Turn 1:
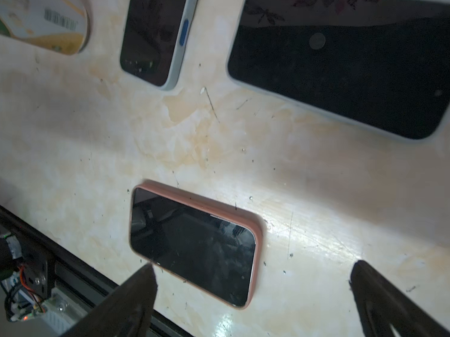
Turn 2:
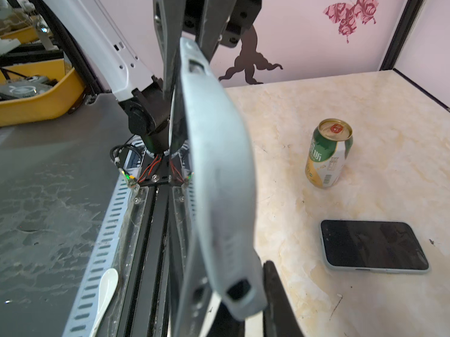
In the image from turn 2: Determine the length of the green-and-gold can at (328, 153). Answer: 0.123 metres end to end.
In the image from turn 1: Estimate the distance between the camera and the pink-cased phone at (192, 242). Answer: The depth is 0.192 metres.
